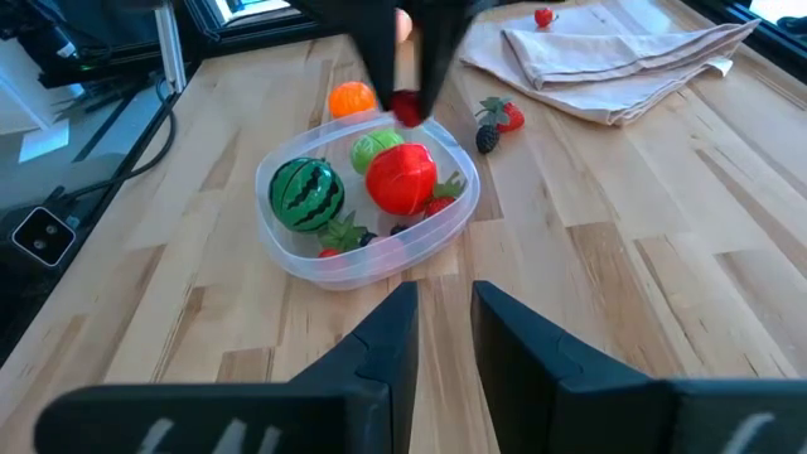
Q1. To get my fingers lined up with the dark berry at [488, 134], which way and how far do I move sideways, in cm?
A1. About 6.0 cm right.

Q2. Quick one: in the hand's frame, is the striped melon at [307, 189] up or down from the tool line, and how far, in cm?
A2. Move the gripper 2.3 cm down.

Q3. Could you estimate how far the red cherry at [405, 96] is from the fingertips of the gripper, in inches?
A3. approx 7.1 in

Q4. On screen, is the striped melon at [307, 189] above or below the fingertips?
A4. The striped melon at [307, 189] appears above the fingertips in the 2D image.

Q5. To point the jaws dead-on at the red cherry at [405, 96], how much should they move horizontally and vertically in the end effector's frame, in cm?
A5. Go 1.5 cm left and 4.4 cm up.

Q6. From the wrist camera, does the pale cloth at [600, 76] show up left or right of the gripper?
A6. Pretty sure it's right.

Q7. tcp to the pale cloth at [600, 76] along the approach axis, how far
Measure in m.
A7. 0.376 m along the approach axis.

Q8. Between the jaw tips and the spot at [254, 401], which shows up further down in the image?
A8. In the image, the spot at [254, 401] appears further down.

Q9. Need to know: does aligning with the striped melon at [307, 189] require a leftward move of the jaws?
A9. yes

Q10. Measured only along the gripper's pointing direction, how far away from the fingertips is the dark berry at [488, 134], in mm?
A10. About 296 mm along the axis.

